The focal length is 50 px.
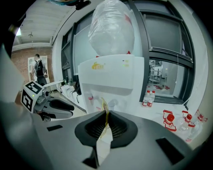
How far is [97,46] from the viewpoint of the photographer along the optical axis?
0.667ft

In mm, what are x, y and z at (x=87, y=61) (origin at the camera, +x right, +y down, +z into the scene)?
(-86, -107, 201)

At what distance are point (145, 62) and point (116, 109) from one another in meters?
0.665

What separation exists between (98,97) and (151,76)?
1.130m

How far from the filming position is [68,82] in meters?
1.759

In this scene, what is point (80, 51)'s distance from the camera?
1.070 meters

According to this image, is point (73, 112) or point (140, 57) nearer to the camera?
point (140, 57)

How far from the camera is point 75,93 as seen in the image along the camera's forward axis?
1.017 m

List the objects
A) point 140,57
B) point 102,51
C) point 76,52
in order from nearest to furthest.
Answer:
1. point 140,57
2. point 102,51
3. point 76,52

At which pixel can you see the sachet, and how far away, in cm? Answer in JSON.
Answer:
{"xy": [107, 120], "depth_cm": 9.6}

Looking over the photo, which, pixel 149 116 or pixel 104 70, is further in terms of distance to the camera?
pixel 149 116

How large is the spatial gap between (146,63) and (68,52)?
7.213ft

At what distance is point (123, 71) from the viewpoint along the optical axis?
151 mm

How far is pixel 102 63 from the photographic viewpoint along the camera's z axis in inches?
6.75

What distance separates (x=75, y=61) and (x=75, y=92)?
3.104 feet

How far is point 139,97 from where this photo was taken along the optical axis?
0.512ft

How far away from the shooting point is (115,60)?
0.151 meters

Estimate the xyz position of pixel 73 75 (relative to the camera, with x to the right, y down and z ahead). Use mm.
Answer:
(-1061, -318, 1368)
